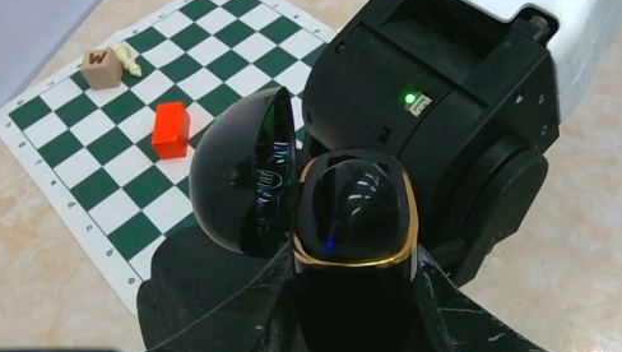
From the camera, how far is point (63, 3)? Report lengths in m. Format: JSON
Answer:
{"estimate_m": 0.704}
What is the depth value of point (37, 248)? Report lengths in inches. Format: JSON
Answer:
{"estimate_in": 19.9}
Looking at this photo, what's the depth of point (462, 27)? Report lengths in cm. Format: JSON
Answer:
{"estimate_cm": 17.9}
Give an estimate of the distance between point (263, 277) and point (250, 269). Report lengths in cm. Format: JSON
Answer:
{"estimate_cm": 5.7}
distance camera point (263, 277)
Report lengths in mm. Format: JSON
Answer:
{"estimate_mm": 117}
